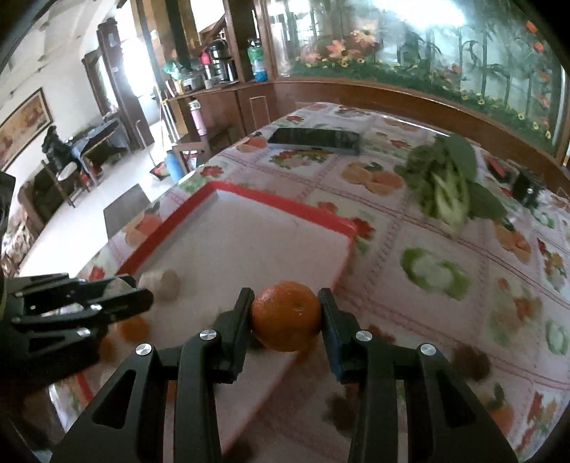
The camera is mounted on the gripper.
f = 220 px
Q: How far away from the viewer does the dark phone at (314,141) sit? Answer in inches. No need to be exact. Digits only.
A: 14
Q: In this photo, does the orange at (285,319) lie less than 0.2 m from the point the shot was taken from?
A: Yes
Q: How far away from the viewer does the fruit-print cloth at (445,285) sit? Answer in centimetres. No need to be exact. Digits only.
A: 16
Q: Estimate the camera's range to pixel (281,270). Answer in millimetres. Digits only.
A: 201
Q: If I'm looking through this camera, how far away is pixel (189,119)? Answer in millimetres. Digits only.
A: 1615
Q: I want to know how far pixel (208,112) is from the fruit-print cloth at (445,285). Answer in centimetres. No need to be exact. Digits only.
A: 162
